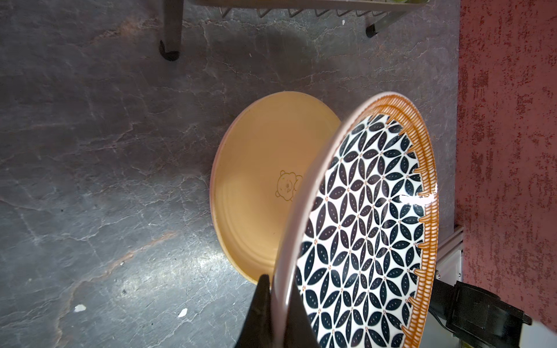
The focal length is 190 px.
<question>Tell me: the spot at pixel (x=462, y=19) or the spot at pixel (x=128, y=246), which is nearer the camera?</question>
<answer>the spot at pixel (x=128, y=246)</answer>
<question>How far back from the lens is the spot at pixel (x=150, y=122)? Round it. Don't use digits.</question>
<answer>seventeen centimetres</answer>
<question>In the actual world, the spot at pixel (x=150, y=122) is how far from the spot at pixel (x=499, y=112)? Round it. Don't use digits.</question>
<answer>seventy-eight centimetres</answer>
